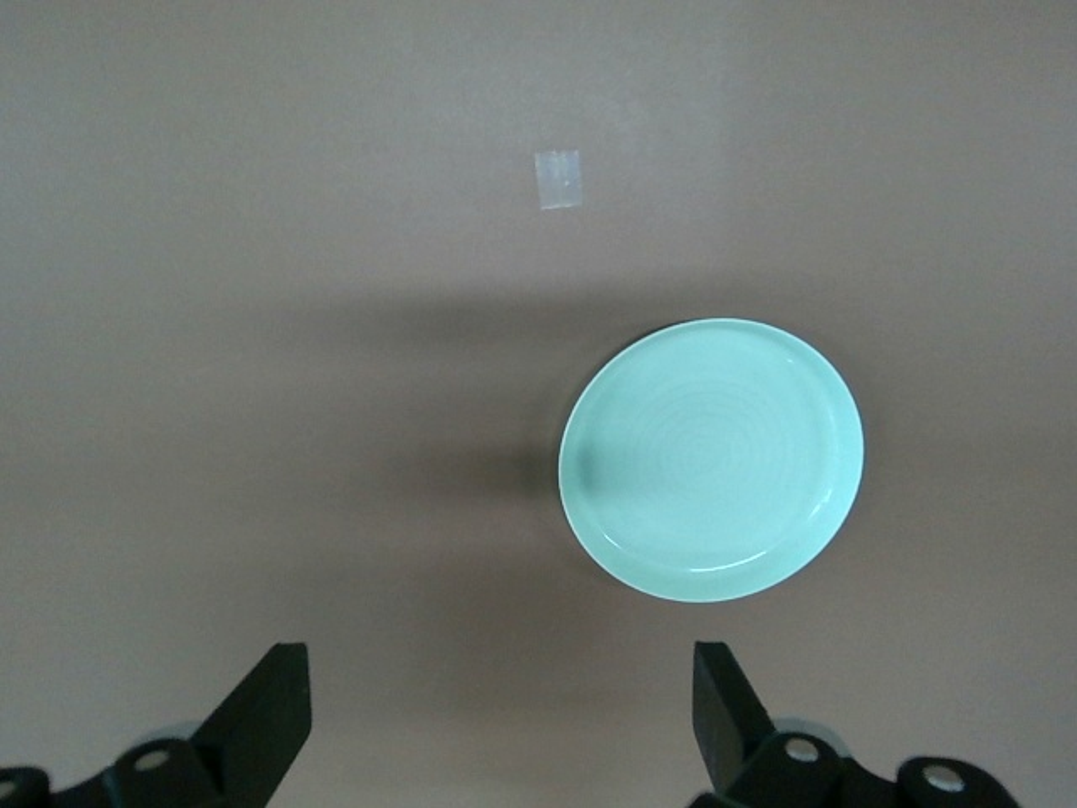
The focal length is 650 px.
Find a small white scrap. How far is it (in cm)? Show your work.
Location: (556, 167)
Edge pixels: (556, 152), (561, 208)
Span in pixels = √((561 - 556)² + (208 - 152)²) = 56 px
Actual span ≈ 2.9 cm
Depth = focal length × actual span / span in pixels = 650 × 2.9 / 56 = 33.7 cm
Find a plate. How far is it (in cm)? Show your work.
Location: (712, 458)
Edge pixels: (559, 460), (862, 460)
Span in pixels = 862 - 559 = 303 px
Actual span ≈ 18.4 cm
Depth = focal length × actual span / span in pixels = 650 × 18.4 / 303 = 39.5 cm
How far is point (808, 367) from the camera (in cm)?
38.3
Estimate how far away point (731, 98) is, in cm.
34.7
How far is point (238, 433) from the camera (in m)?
0.40
